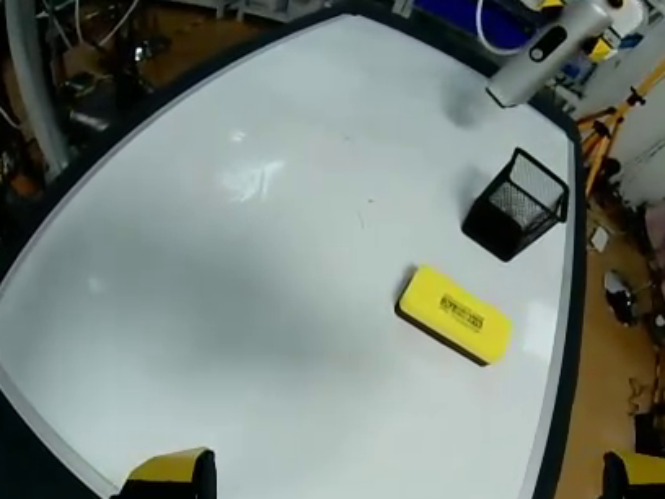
Q: If I'm looking through this camera, how far away is the eraser @ (x=453, y=313), in millimetres? Number only.
A: 289
Q: Could you estimate how far the probe @ (x=519, y=72) is from the camera, in millimetres? Number only.
A: 325
Q: Is point (x=405, y=326) out past 140 mm from the camera? Write 1 for yes and 0 for no.
A: 1
Q: If you measured from the camera, would point (x=582, y=201) or point (x=334, y=278) be closer?
A: point (x=334, y=278)
Q: Estimate depth: point (x=638, y=167). (in millimetres) Number only.
A: 1777
Q: does point (x=447, y=333) exceed 100 mm in distance from the camera
Write 1 for yes and 0 for no.
A: 1
